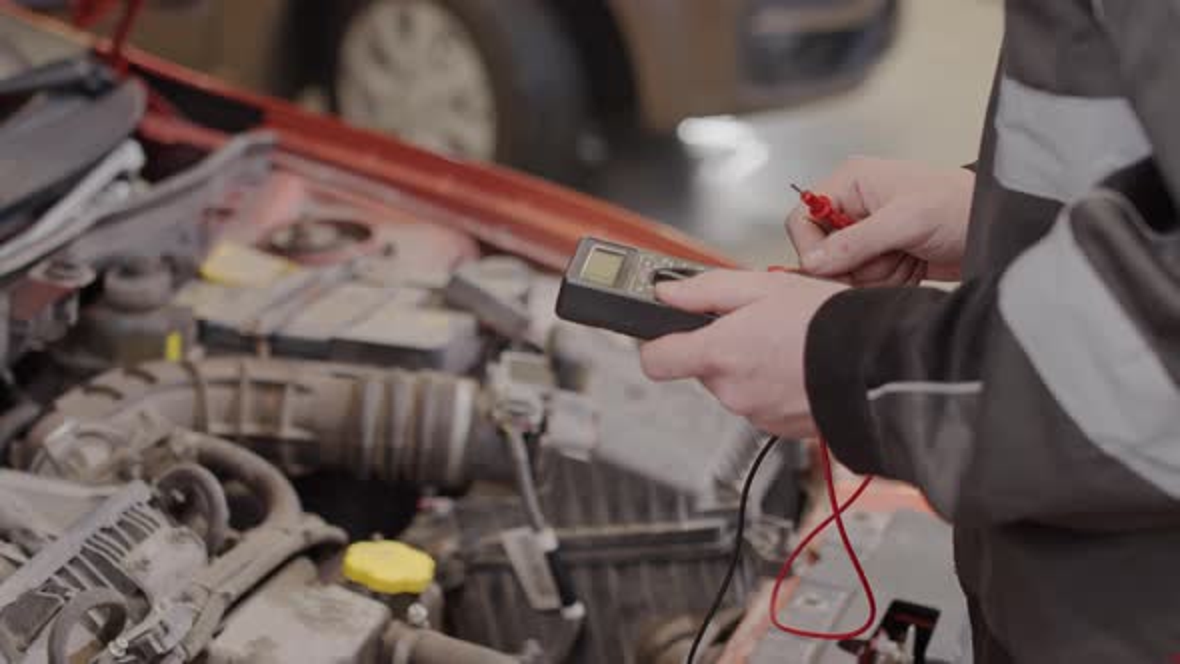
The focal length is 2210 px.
the engine hose near x=303, y=415 span across - 0.08 m
measured distance the engine hose near x=303, y=415 to the yellow oil filler cap near x=389, y=567 - 0.23 m
max dimension of the yellow oil filler cap near x=389, y=567 - 0.06 m
